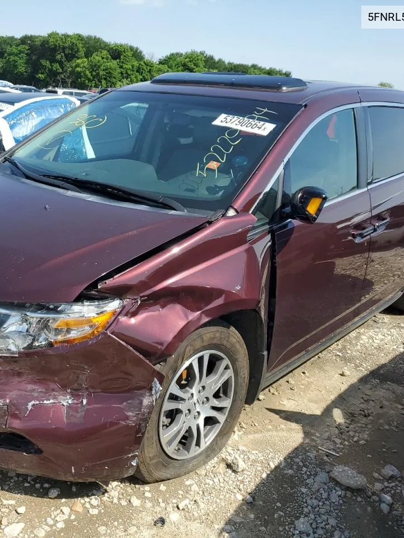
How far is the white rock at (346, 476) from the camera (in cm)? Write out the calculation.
Edge pixels: (332, 470), (366, 487)
Real span ~ 19.4 cm
Span in pixels = sqrt((366 - 332)**2 + (487 - 470)**2) = 38 px
Focal length ~ 550 px
Distance = focal length * real span / span in pixels = 550 * 19.4 / 38 = 280.8 cm
